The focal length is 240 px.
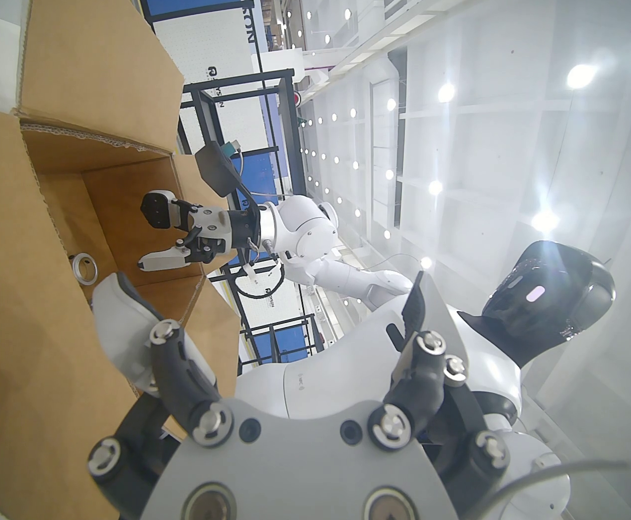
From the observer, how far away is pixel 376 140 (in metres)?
6.640

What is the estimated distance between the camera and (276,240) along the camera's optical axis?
1.157 ft

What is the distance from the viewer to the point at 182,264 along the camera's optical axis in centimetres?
27.5

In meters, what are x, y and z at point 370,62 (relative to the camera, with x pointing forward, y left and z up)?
(6.121, -1.455, 5.162)

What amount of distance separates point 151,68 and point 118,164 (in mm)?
202

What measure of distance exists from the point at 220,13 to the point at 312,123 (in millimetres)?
6619

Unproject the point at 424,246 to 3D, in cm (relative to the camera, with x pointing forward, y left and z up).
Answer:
(597.9, -268.4, 33.6)

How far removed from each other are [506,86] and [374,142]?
328.3 cm

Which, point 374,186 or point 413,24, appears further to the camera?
point 374,186

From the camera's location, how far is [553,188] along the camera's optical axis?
3830 mm

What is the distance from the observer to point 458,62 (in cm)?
423.6

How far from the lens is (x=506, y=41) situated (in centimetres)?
359.9

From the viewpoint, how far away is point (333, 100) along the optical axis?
7.600 metres

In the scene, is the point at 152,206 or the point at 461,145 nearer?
the point at 152,206

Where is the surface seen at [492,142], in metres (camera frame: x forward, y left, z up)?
(4.190, -3.110, 2.061)

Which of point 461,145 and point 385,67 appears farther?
point 385,67

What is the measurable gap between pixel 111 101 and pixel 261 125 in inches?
113.04

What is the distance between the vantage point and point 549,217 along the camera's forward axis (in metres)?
3.928

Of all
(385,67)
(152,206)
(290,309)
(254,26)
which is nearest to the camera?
(152,206)

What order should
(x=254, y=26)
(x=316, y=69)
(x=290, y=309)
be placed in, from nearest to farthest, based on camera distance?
(x=254, y=26) → (x=290, y=309) → (x=316, y=69)

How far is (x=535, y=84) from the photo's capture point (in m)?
3.476

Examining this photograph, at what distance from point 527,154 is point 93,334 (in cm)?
545.9

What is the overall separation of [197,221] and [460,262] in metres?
5.799
